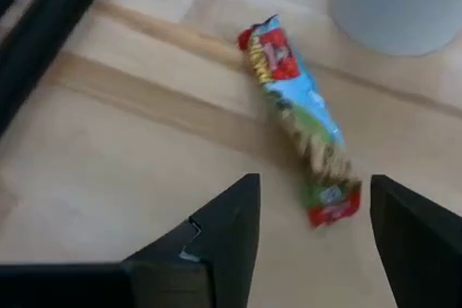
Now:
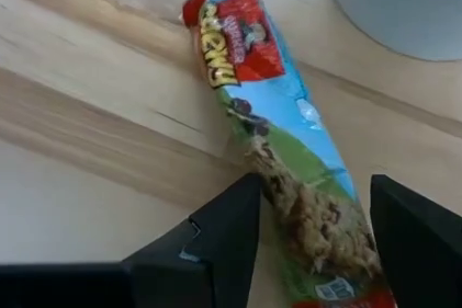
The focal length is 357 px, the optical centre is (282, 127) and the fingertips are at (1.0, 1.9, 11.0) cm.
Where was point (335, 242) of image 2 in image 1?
[330, 166]
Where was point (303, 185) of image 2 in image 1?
[312, 136]
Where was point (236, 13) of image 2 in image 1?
[271, 41]
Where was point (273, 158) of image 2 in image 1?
[295, 122]
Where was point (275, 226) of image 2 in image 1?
[297, 160]
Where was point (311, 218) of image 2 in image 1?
[316, 154]
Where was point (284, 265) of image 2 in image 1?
[304, 185]
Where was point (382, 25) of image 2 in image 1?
[365, 36]
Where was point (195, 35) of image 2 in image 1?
[247, 55]
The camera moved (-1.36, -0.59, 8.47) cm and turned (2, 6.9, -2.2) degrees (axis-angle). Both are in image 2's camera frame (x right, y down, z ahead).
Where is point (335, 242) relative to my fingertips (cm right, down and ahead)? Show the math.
Same point in image 1: (330, 166)
Lens distortion: small
Without the rotation = (330, 166) rotated by (-2, -6.9, 2.2) degrees = (285, 179)
Shift in y = 179 − 242 = -63 px
Pixels from centre = 179 − 127 = 52 px
Depth = (focal length × move down − pixels from centre × move ahead) ÷ shift = (357 × (-0.59) − 52 × 8.47) ÷ (-63) = (-210.63 − 440.44) ÷ (-63) = -651.07 ÷ (-63) = 10.3 cm
Right of the camera = (x − centre x) × depth ÷ focal length = (335 − 282) × 10.3 ÷ 357 = 1.5 cm
Down from the camera = (y − centre y) × depth ÷ focal length = (242 − 127) × 10.3 ÷ 357 = 3.3 cm
Offset = (right, down, depth) − fingertips = (1.5, 3.3, 10.3) − (1.0, 1.9, 11.0) = (0.5, 1.4, -0.7) cm
Is that point where the fingertips would close? maybe
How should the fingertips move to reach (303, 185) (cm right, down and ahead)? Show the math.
Same point in image 1: (312, 136)
Lens distortion: small
Without the rotation = (312, 136) rotated by (-2, -6.9, 2.2) degrees = (268, 149)
Shift in y = 149 − 185 = -36 px
Pixels from centre = 149 − 127 = 22 px
Depth = (focal length × move down − pixels from centre × move ahead) ÷ shift = (357 × (-0.59) − 22 × 8.47) ÷ (-36) = (-210.63 − 186.34) ÷ (-36) = -396.97 ÷ (-36) = 11.0 cm
Right of the camera = (x − centre x) × depth ÷ focal length = (303 − 282) × 11.0 ÷ 357 = 0.6 cm
Down from the camera = (y − centre y) × depth ÷ focal length = (185 − 127) × 11.0 ÷ 357 = 1.8 cm
Offset = (right, down, depth) − fingertips = (0.6, 1.8, 11.0) − (1.0, 1.9, 11.0) = (-0.4, -0.1, 0.0) cm
Is that point where the fingertips would close? yes
